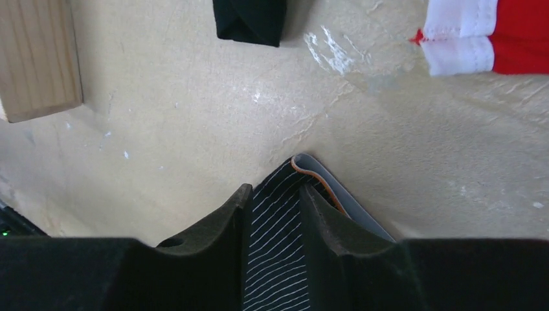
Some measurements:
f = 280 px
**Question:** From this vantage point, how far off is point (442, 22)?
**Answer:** ~0.089 metres

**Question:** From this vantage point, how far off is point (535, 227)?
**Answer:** ~0.114 metres

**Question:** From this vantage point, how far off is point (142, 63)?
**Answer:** ~0.173 metres

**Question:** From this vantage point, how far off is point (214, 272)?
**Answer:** ~0.063 metres

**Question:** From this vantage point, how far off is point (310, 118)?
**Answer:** ~0.139 metres

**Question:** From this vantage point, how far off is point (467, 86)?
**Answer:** ~0.104 metres

